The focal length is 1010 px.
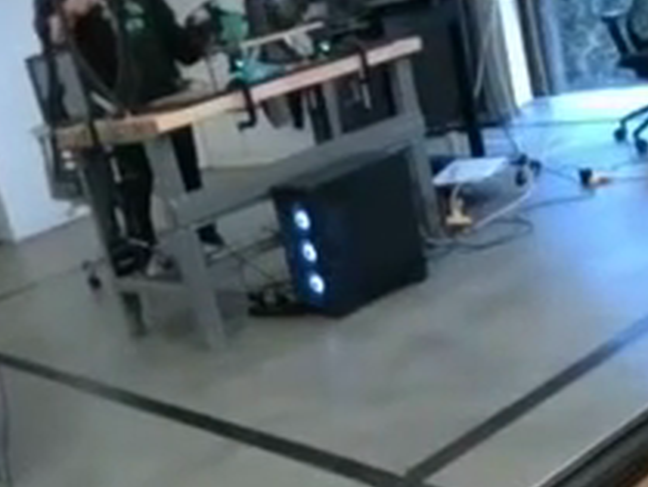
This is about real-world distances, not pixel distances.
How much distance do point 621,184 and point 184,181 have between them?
6.742ft

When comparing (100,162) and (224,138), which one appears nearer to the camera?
(100,162)

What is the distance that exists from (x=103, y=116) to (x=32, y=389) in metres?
1.05

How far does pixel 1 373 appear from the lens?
4016 millimetres

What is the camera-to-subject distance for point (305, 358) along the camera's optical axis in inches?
133.19

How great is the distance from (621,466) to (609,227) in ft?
12.01

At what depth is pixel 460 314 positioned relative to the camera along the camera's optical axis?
343.8cm

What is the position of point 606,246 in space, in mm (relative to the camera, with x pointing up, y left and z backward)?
(-21, -1054, -3792)

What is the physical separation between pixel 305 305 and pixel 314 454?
50.03 inches

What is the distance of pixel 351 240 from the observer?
11.972ft

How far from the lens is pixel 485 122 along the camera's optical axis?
18.051ft

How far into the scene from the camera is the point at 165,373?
11.611ft

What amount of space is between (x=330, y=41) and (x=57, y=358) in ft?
5.51

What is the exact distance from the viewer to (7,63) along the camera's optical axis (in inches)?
245.80

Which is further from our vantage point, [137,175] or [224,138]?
[224,138]

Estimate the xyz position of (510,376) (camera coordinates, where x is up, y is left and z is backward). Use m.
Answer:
(-0.379, -0.523, -2.807)

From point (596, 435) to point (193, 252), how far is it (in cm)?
169.2

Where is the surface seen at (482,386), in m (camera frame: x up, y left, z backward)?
(-0.405, -0.444, -2.804)

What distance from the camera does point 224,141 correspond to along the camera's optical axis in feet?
13.85

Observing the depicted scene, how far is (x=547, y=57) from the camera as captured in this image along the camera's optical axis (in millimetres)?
5672
